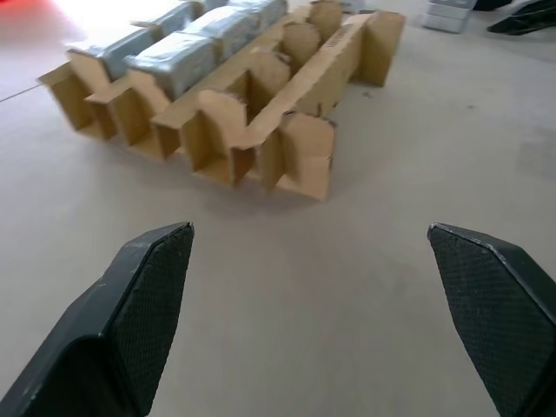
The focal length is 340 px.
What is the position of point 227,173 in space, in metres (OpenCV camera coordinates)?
(-0.027, -0.021, 0.187)

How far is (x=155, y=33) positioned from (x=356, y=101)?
14.0cm

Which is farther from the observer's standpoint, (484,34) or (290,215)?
(484,34)

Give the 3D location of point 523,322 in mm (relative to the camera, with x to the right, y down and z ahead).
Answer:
(46, 21, 63)

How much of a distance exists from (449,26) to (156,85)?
295mm

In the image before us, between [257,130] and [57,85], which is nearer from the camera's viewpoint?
[257,130]

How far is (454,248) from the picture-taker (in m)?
0.087

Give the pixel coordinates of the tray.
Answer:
(261, 112)

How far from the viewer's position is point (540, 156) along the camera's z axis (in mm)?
199

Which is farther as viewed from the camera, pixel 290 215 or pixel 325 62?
pixel 325 62

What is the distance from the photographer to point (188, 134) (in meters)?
0.172

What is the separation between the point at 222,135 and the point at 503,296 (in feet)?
0.479

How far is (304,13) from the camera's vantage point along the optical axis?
0.853ft

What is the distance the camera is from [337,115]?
231mm

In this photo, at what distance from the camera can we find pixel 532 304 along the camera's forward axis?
0.199 ft

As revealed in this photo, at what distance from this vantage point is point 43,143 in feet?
0.702

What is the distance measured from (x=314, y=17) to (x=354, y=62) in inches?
1.89

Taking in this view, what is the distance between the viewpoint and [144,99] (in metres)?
0.186
